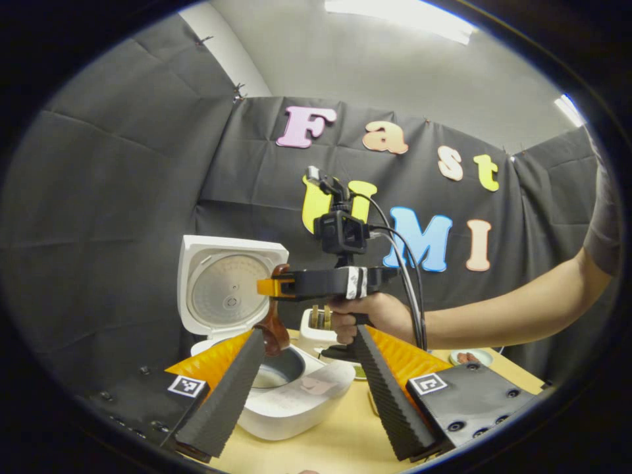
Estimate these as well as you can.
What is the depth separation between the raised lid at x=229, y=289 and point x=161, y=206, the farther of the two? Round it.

roughly 0.27 metres

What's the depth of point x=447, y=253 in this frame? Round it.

roughly 0.93 metres

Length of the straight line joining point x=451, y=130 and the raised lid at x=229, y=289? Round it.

roughly 1.51 metres

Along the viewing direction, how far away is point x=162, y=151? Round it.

roughly 0.62 metres

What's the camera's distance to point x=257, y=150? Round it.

roughly 1.00 metres

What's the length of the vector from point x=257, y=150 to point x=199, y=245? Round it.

roughly 0.88 metres

